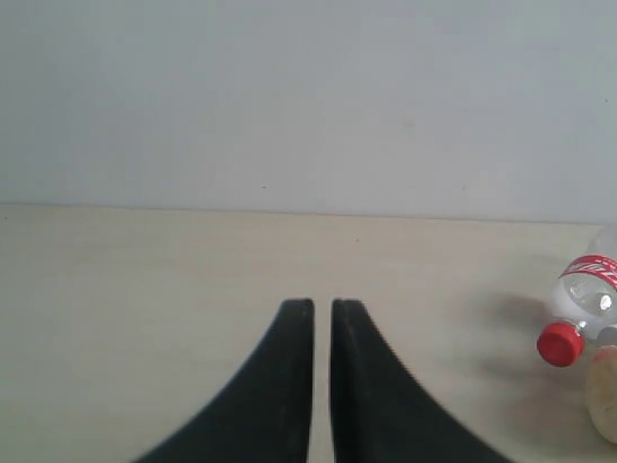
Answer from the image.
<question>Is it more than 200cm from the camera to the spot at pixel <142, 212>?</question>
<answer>no</answer>
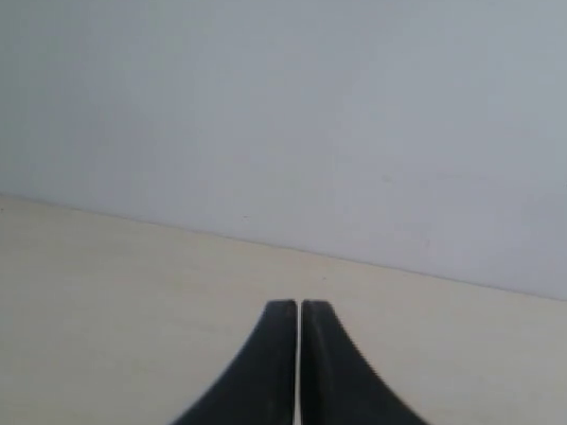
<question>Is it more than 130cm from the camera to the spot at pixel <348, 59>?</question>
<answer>no</answer>
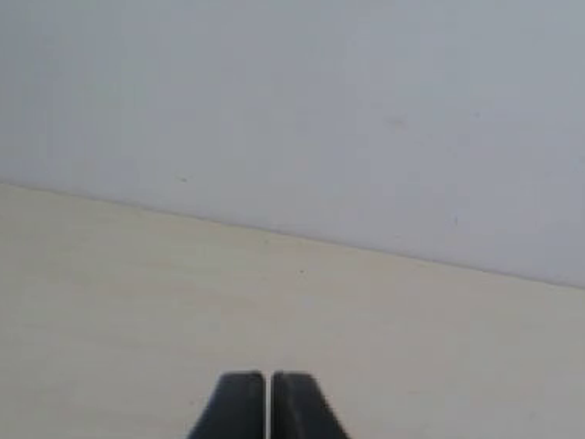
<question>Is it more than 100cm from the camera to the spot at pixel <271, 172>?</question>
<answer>no</answer>
